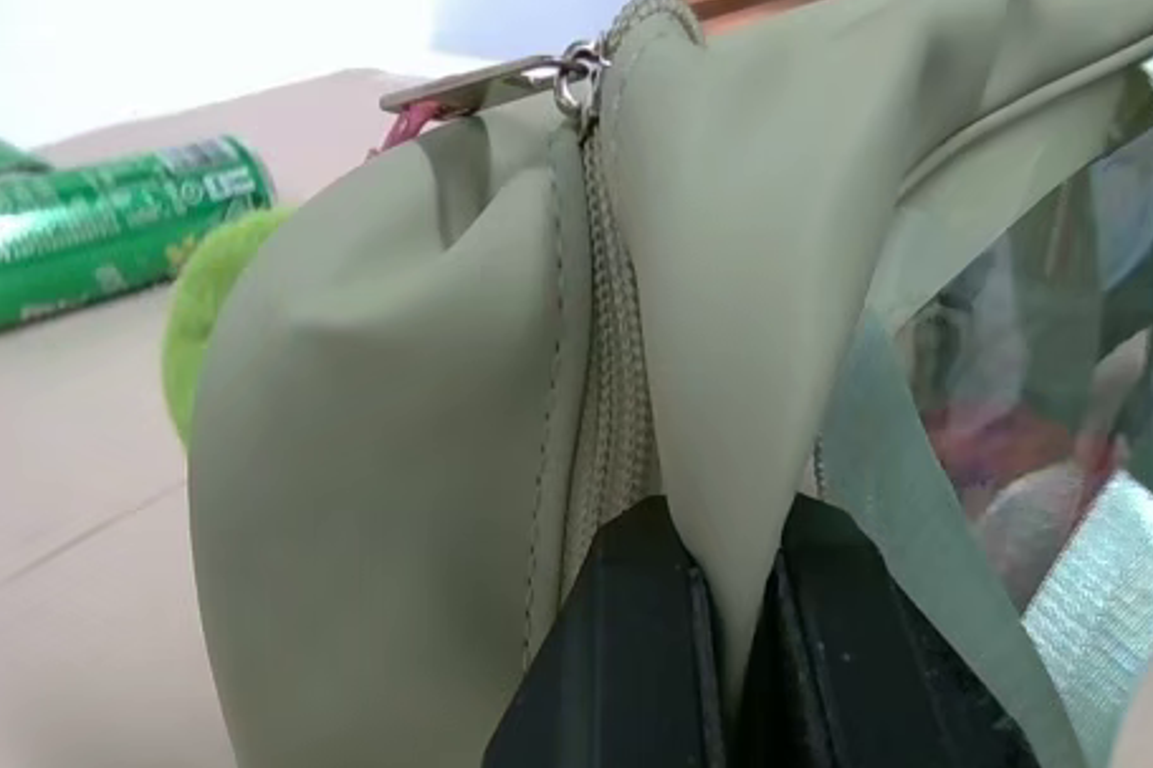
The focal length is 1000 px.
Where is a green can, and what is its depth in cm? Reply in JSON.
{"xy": [24, 248], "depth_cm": 38.5}
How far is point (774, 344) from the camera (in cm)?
8.0
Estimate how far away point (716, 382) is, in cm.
8.2
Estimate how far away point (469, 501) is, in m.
0.11
